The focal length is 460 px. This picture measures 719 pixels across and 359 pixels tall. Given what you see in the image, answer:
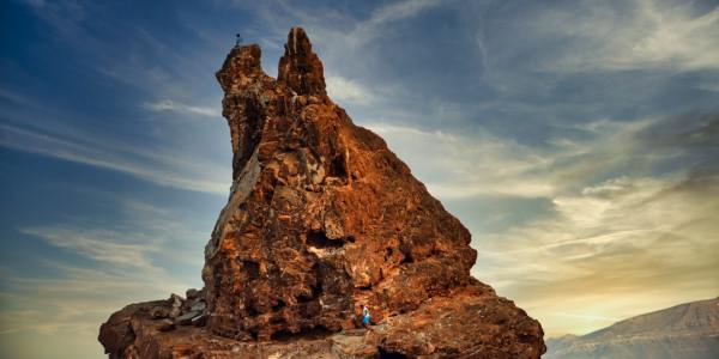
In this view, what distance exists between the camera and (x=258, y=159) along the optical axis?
36094 mm

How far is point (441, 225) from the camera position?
3547 centimetres

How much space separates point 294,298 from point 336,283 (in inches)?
130

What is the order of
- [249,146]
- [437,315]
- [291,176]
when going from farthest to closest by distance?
1. [249,146]
2. [291,176]
3. [437,315]

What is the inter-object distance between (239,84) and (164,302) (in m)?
22.3

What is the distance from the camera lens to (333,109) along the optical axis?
1453 inches

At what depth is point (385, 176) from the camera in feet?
119

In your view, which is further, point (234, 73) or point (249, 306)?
point (234, 73)

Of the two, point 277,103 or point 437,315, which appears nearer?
point 437,315

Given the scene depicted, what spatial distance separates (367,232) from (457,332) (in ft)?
30.4

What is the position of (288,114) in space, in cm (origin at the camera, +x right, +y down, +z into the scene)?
(-600, -549, 3841)

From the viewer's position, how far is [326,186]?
3319 centimetres

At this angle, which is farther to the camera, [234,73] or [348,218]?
[234,73]

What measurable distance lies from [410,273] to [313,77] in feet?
62.7

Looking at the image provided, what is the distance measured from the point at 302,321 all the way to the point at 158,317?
670 inches

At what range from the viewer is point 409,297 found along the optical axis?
1198 inches

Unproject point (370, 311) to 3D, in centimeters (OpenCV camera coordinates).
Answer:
(72, 842, 2905)

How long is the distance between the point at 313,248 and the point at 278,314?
495 centimetres

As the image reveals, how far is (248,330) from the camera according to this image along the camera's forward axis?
101 ft

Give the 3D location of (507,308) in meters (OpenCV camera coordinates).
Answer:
(9.44, 8.21, 29.11)

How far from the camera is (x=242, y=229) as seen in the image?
3341 centimetres

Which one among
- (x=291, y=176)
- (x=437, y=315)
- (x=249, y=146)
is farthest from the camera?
(x=249, y=146)

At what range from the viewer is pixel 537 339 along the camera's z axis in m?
27.9
